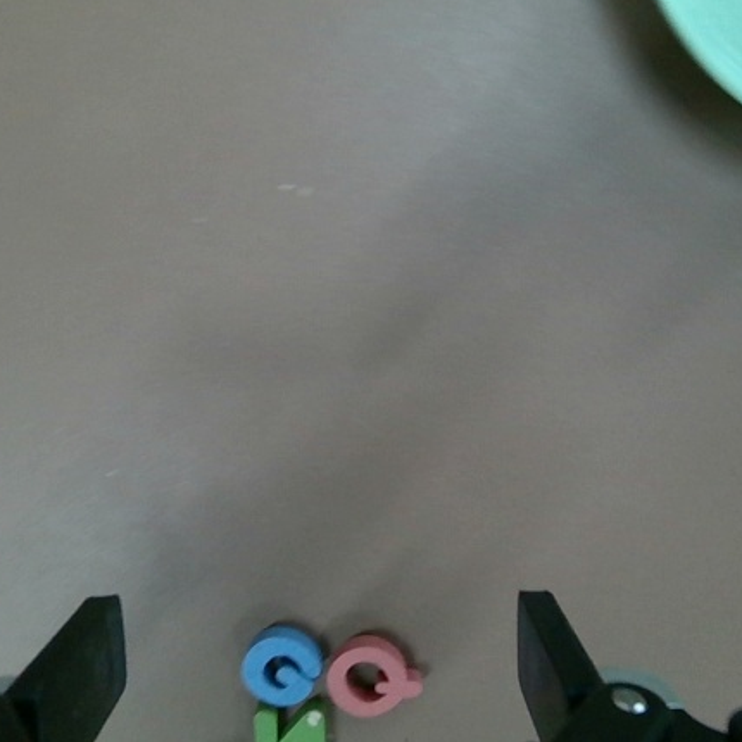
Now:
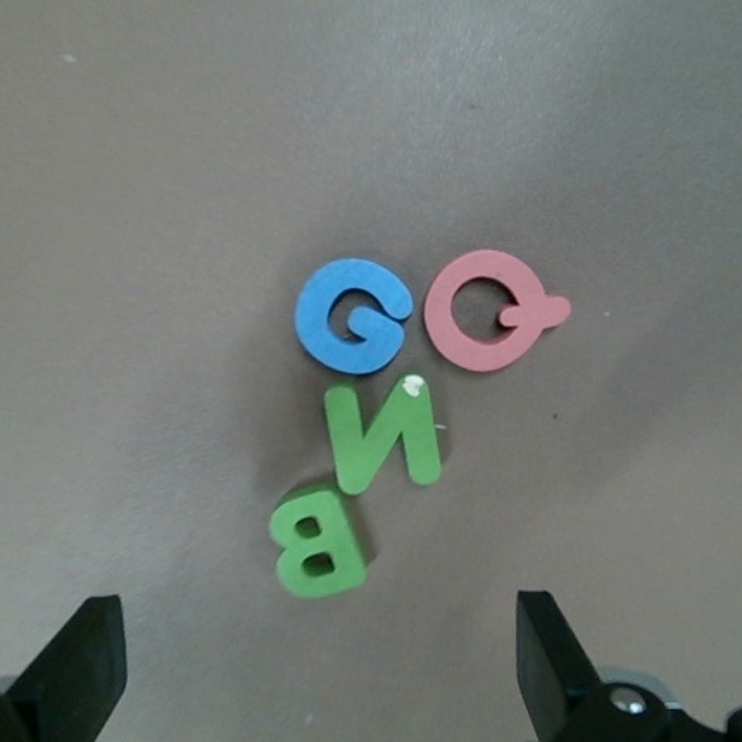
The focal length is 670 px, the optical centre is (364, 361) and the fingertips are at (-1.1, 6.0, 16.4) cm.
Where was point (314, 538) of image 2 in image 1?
out of view
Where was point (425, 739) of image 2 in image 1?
out of view
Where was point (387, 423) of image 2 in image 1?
[293, 738]
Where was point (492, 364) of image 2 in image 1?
[368, 714]
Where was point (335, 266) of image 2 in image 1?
[272, 641]
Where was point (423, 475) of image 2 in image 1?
out of view
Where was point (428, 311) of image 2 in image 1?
[330, 677]
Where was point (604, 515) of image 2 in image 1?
out of view
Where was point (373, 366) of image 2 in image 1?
[289, 702]
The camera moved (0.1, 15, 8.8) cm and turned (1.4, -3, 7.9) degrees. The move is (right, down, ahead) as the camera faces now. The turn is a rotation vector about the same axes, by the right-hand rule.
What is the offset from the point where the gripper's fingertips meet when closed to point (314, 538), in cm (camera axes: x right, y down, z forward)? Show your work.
Same point in image 1: out of view, so can't triangulate
Depth by eye ~ 19.6 cm
Right of the camera = (x - centre x) * depth / focal length = (314 - 364) * 19.6 / 670 = -1.5 cm
Down from the camera = (y - centre y) * depth / focal length = (538 - 361) * 19.6 / 670 = 5.2 cm
From the fingertips = (right, down, depth) - fingertips = (-1.5, 5.2, 19.6) - (-1.1, 6.0, 16.4) = (-0.4, -0.8, 3.2) cm
Between the fingers? no
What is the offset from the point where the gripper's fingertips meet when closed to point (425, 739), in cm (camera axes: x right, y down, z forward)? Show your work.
Same point in image 1: out of view, so can't triangulate
Depth by eye ~ 21.1 cm
Right of the camera = (x - centre x) * depth / focal length = (425 - 364) * 21.1 / 670 = 1.9 cm
Down from the camera = (y - centre y) * depth / focal length = (739 - 361) * 21.1 / 670 = 11.9 cm
From the fingertips = (right, down, depth) - fingertips = (1.9, 11.9, 21.1) - (-1.1, 6.0, 16.4) = (3.0, 5.9, 4.7) cm
Between the fingers? no
